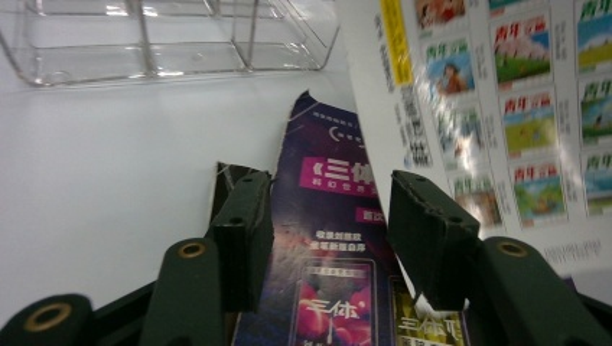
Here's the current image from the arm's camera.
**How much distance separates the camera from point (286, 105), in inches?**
approx. 10.5 inches

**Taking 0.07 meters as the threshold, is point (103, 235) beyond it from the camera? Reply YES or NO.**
YES

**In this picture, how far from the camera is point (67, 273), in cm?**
approx. 14.9 centimeters

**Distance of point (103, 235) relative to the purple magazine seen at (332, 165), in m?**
approx. 0.137 meters

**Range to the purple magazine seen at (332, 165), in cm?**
approx. 20.5 centimeters

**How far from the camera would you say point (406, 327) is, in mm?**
approx. 151 millimeters

